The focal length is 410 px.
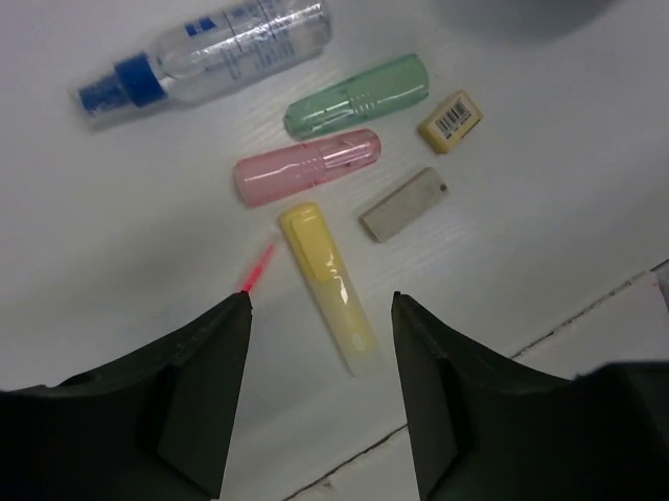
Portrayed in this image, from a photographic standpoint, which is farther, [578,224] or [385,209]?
[578,224]

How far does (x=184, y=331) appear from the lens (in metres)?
0.105

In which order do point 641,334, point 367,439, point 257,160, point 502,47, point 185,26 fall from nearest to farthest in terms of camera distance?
point 185,26 → point 257,160 → point 502,47 → point 367,439 → point 641,334

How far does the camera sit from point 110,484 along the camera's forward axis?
0.206ft

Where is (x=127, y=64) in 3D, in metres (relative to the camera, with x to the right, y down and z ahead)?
(-0.101, -0.089, 0.193)

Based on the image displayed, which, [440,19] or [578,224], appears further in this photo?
[578,224]

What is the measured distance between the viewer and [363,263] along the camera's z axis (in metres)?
0.258

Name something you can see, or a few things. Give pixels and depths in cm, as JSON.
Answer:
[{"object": "yellow highlighter", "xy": [326, 282], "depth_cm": 24.6}, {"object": "blue-white marker", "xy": [209, 52], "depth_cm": 19.6}, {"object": "grey block", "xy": [405, 205], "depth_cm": 24.6}, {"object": "green stick", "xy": [355, 96], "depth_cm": 23.2}, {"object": "tan block", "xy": [452, 120], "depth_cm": 24.1}, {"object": "pink stick", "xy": [306, 165], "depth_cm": 22.9}]

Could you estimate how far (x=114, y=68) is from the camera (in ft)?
0.638

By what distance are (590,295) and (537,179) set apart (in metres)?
0.100

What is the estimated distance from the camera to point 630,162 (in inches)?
11.25

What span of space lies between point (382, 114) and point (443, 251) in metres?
0.095

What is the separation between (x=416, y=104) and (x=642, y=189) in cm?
18.2

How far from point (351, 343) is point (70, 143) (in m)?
0.196

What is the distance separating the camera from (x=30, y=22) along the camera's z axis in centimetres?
20.0

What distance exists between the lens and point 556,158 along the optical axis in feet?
0.896

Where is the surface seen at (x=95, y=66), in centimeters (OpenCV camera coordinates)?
(-12.5, -9.5, 20.9)

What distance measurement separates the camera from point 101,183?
0.717 feet
